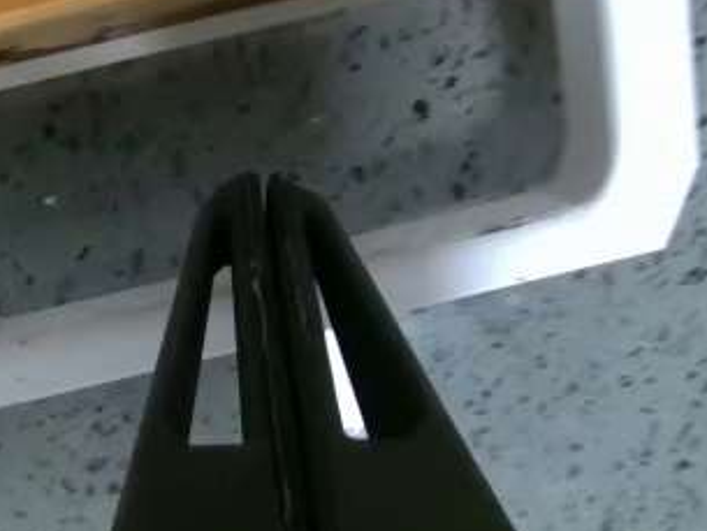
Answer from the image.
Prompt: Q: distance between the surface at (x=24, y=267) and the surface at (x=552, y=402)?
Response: approximately 122 mm

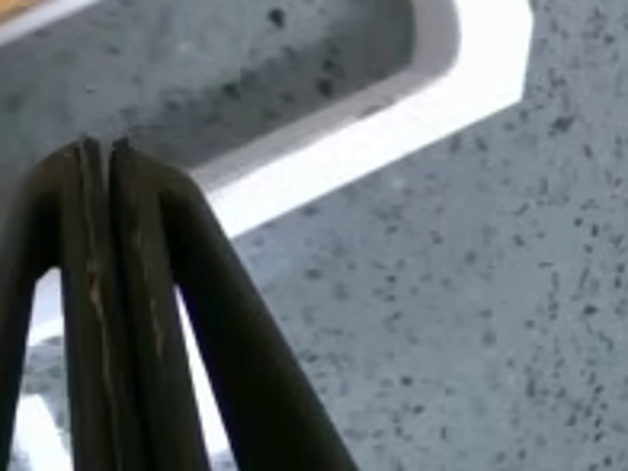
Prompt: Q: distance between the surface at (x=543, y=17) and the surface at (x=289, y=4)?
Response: approximately 61 mm

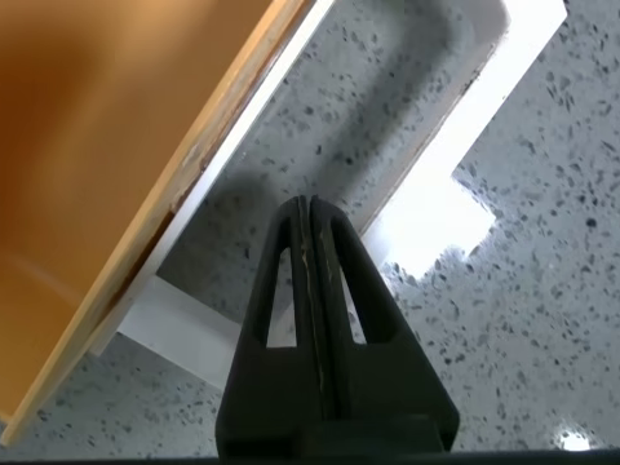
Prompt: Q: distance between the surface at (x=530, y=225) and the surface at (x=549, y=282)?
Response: approximately 25 mm

